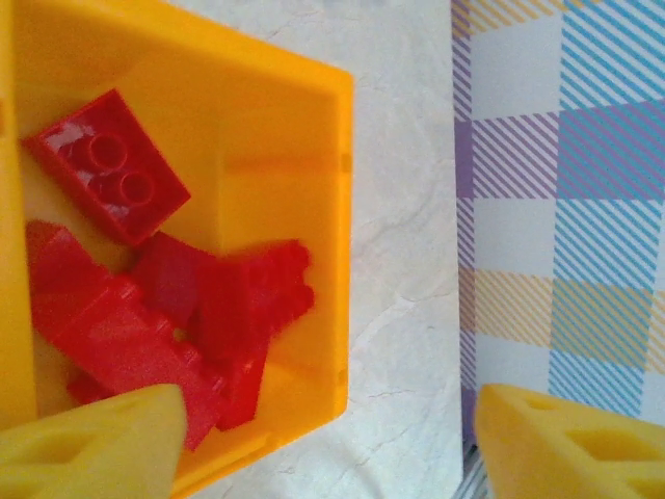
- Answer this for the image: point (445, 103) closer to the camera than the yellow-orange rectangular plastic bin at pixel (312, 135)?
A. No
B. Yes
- A
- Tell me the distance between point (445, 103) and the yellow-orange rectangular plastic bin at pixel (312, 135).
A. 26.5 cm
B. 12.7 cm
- A
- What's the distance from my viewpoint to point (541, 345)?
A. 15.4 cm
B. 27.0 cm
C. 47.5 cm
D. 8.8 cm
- C
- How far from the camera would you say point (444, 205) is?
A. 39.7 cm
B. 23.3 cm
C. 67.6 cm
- A
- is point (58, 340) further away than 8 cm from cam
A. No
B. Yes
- B
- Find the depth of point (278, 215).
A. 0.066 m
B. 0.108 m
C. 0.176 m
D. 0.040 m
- C
